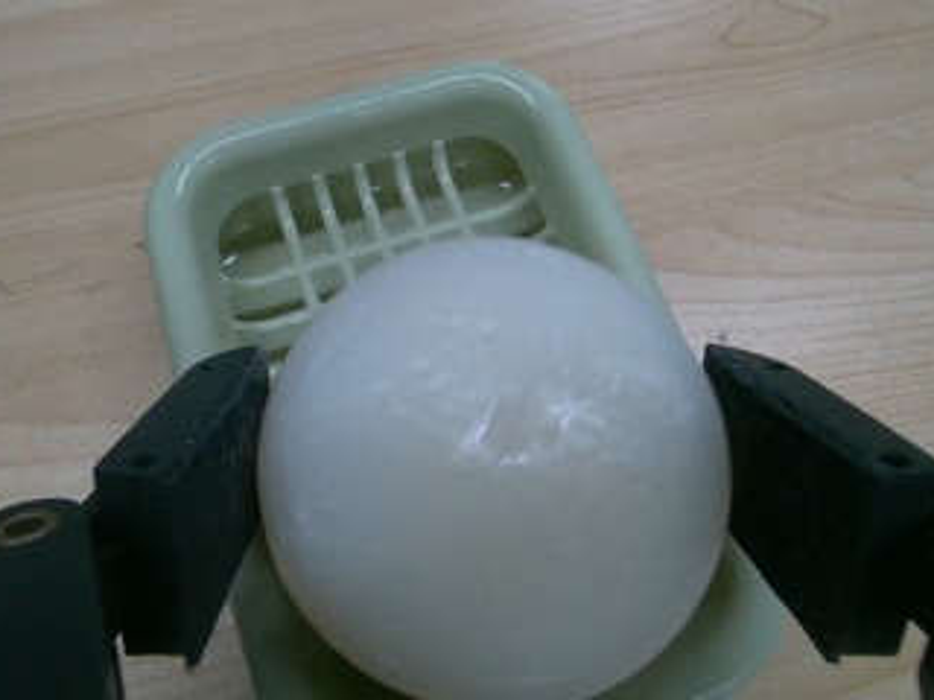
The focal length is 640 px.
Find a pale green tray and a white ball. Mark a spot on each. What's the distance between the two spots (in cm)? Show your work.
Pale green tray: pixel (445, 153), depth ≈ 13.4 cm
White ball: pixel (497, 479), depth ≈ 7.2 cm
Offset across the image ≈ 5.6 cm
Depth offset = 13.4 − 7.2 = 6.2 cm
Distance = √(offset across the image² + depth offset²) = √(5.6² + 6.2²) = 8.4 cm
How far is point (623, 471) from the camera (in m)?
0.074
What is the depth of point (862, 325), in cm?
14.8
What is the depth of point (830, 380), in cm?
14.4
